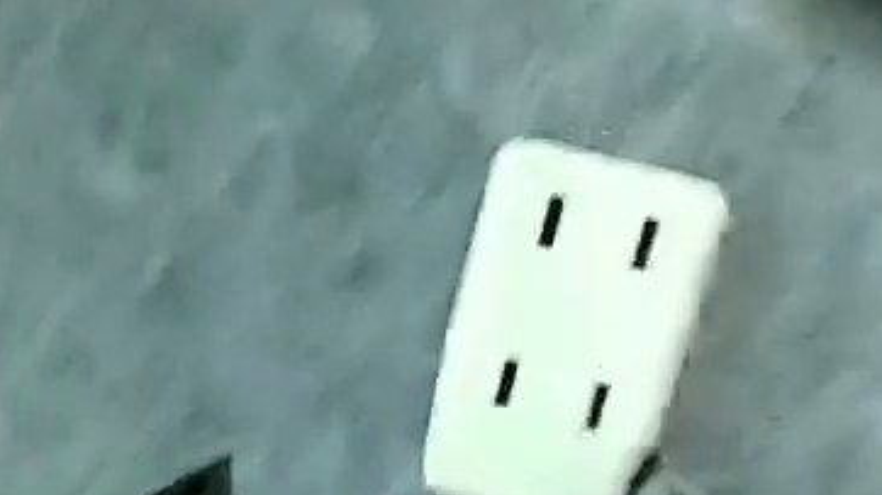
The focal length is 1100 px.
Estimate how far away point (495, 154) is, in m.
0.154
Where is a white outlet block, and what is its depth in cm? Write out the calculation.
Pixel: (581, 342)
Endpoints: (451, 306), (681, 369)
Size in the image = √((681 - 451)² + (369 - 306)²) = 238 px
True size ≈ 3.0 cm
Depth = focal length · true size / size in the image = 1100 · 3.0 / 238 = 13.9 cm
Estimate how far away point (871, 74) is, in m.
0.144
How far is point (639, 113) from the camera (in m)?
0.150
